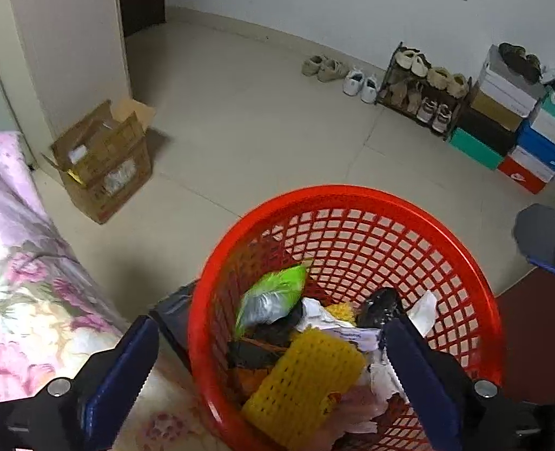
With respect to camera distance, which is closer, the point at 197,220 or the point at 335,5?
the point at 197,220

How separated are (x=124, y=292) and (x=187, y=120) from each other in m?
0.742

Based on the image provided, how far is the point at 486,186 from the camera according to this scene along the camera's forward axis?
1.308 m

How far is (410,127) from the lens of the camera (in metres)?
1.447

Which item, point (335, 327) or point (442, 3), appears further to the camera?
point (442, 3)

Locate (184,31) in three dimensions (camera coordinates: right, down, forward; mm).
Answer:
(-578, -1229, 1788)

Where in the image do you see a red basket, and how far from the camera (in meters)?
(460, 253), 0.218 meters

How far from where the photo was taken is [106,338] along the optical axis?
0.489 feet

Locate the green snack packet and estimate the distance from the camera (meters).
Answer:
(273, 297), 0.225 meters

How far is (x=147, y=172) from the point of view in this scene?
40.90 inches

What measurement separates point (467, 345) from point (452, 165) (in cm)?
135.7

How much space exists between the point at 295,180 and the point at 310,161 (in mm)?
119

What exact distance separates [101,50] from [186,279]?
70.8 centimetres

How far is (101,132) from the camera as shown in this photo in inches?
33.12

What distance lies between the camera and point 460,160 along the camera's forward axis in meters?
1.378

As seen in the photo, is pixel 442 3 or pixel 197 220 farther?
pixel 442 3

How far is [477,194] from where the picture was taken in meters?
1.266

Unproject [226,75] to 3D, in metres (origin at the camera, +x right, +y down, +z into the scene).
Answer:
(-0.244, -0.730, 1.494)

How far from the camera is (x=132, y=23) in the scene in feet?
5.508
